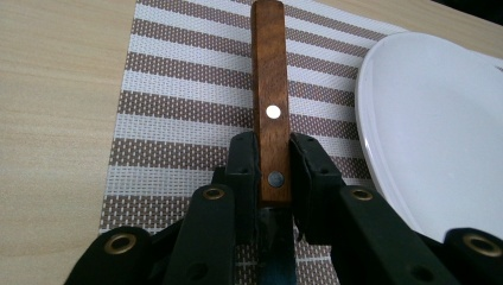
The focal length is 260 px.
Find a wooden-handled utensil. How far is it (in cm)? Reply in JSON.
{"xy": [271, 101], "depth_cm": 9.7}
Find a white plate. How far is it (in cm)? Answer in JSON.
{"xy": [438, 137], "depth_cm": 16.2}
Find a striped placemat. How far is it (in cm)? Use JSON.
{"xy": [178, 107], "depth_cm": 11.5}
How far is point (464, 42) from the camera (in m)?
0.255
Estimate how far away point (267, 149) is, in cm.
9.3
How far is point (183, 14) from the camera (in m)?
0.142
